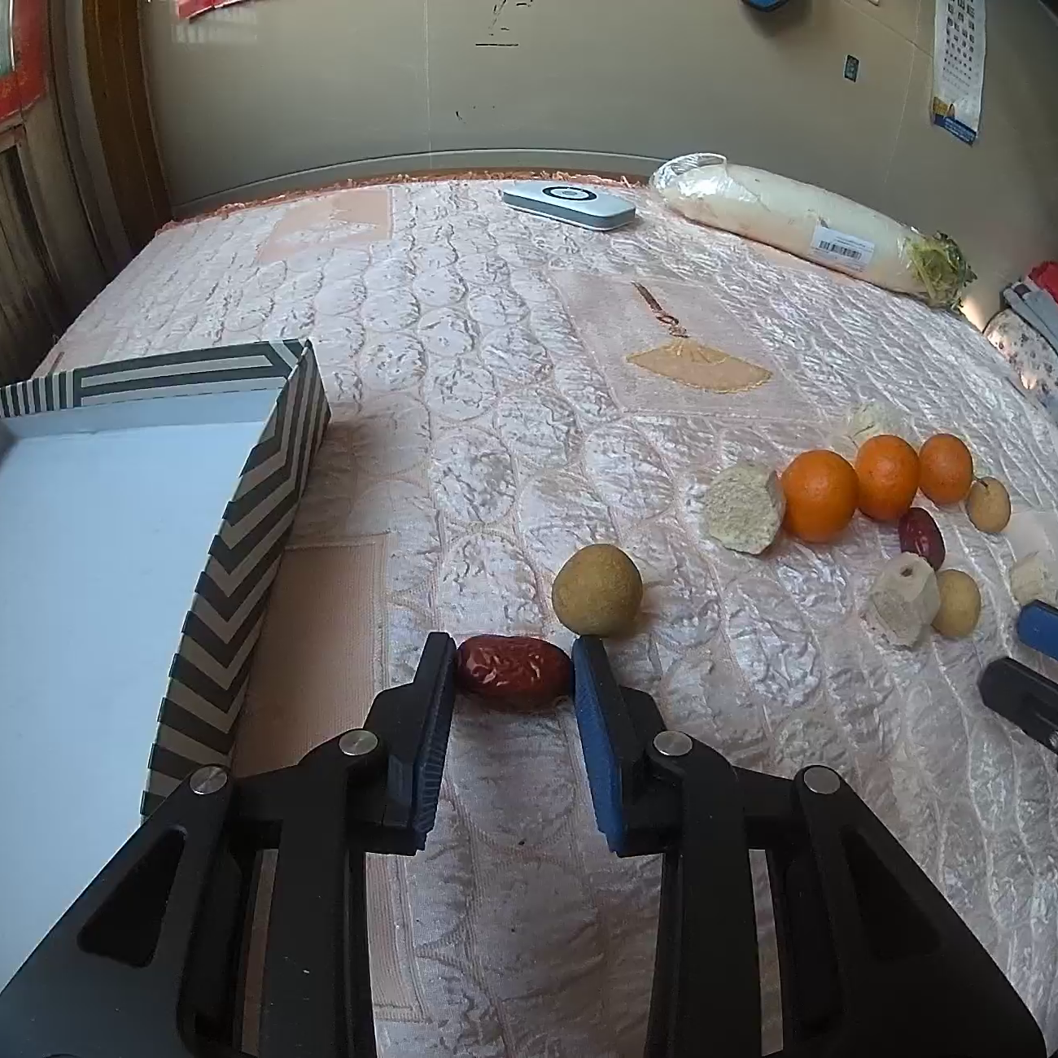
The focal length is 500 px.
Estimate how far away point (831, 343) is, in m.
0.25
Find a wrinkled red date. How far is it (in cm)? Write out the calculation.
Pixel: (524, 670)
Edge pixels: (512, 705), (516, 636)
Span in the image = √((516 - 512)² + (705 - 636)²) = 69 px
Actual span ≈ 1.6 cm
Depth = focal length × actual span / span in the image = 500 × 1.6 / 69 = 11.6 cm
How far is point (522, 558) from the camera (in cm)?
14.9
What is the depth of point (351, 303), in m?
0.24
